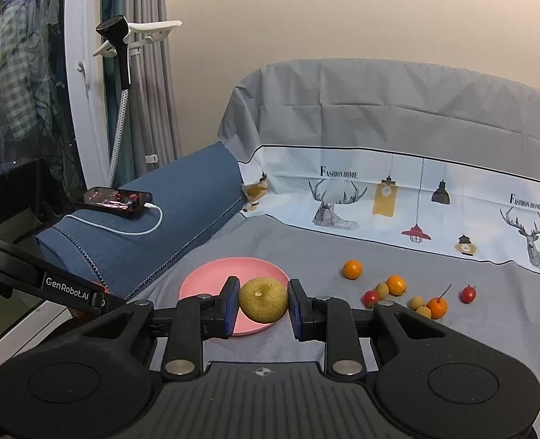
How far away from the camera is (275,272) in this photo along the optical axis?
542 mm

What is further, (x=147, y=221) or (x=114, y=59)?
(x=114, y=59)

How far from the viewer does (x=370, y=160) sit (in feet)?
2.446

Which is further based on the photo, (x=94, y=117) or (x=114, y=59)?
(x=94, y=117)

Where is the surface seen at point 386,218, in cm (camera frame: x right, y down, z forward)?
(31.8, -0.3, 73.1)

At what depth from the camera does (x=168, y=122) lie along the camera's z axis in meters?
1.154

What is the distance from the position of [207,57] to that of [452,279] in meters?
1.144

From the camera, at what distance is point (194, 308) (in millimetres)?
89

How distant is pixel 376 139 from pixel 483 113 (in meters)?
0.356

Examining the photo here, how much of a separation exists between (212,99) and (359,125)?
0.649 meters

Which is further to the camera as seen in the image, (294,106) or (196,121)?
(196,121)

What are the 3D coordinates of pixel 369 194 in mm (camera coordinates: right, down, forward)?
(283, -71, 776)

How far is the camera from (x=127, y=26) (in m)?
0.650

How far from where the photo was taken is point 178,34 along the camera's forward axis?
101.3 centimetres

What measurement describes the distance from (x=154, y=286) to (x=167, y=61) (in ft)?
3.375

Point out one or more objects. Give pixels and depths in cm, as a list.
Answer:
- garment steamer (122, 58): 74.6 cm
- pink plate (206, 281): 53.4 cm
- yellow-green pear (263, 300): 12.0 cm

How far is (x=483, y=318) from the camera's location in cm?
39.3

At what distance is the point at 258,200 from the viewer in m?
0.857
